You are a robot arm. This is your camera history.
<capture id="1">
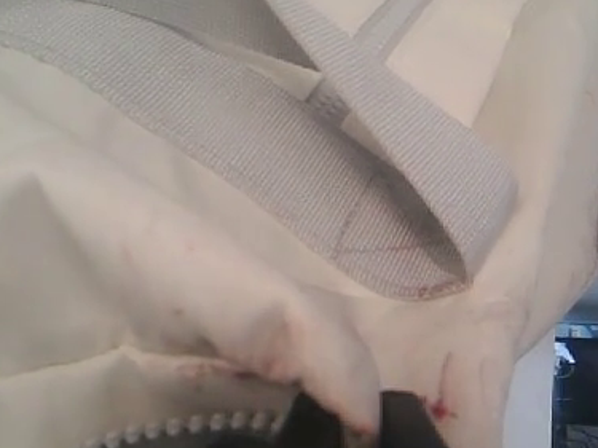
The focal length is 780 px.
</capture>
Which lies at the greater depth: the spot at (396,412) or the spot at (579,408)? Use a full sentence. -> In this photo, of the spot at (396,412) and the spot at (579,408), the more distant one is the spot at (579,408).
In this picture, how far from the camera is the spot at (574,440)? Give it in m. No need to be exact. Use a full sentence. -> The distance between the lens and the spot at (574,440) is 3.6 m.
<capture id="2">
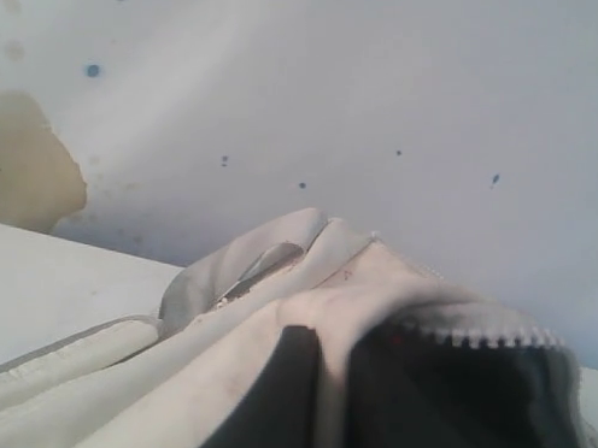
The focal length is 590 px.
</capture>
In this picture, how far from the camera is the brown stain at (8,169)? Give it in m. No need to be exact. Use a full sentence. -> The photo places the brown stain at (8,169) at a depth of 0.5 m.
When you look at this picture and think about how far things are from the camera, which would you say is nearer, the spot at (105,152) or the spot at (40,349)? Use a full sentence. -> Comparing the spot at (105,152) with the spot at (40,349), the nearer to the camera is the spot at (40,349).
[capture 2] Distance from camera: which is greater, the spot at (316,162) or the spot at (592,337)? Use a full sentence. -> Comparing the spot at (316,162) with the spot at (592,337), the object at greater depth is the spot at (592,337).
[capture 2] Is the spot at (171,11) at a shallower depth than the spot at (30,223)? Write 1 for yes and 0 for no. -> 1
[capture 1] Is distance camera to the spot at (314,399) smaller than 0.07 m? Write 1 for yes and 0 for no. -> 0
